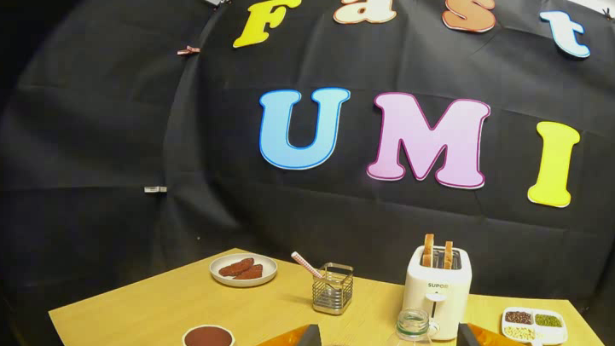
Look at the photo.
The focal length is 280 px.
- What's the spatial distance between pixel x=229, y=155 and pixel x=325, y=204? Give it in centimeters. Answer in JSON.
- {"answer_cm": 46.1}
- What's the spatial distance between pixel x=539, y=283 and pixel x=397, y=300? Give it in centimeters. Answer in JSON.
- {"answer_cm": 48.7}
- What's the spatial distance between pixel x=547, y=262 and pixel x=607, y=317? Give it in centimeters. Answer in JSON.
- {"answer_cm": 35.7}
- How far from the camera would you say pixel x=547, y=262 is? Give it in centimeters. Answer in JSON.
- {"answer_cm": 56.3}
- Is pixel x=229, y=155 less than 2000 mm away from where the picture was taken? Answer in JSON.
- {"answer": true}
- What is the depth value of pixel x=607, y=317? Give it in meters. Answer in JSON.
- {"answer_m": 0.359}
